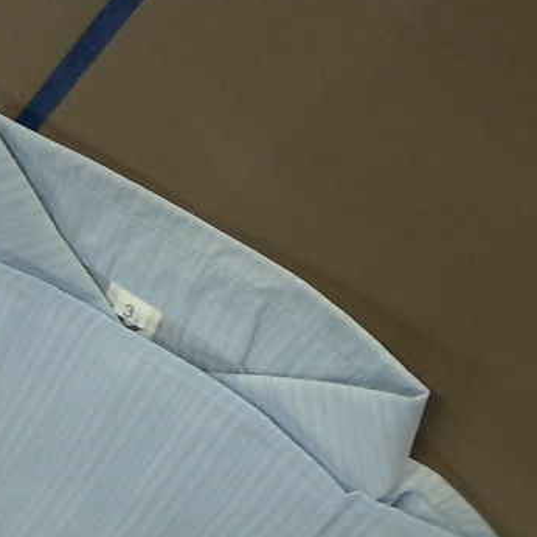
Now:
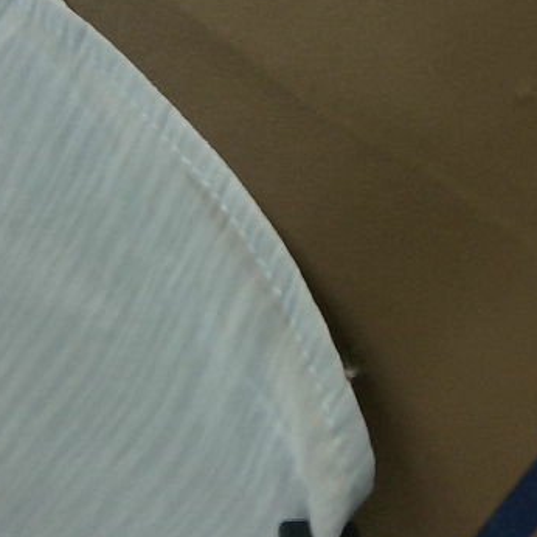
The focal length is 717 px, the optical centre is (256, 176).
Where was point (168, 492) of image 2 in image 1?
out of view
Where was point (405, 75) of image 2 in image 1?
out of view
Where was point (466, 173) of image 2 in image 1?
out of view
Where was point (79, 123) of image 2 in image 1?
out of view
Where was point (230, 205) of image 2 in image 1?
out of view
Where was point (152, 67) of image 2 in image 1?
out of view
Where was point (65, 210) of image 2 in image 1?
out of view
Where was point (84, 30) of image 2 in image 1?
out of view
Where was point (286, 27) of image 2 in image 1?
out of view
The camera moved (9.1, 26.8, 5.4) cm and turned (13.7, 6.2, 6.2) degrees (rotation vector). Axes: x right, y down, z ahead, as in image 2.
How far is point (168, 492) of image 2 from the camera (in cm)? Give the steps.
In image 1: out of view, so can't triangulate
Depth ≈ 17.2 cm
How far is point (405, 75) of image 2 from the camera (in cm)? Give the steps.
In image 1: out of view, so can't triangulate
Depth ≈ 17.6 cm
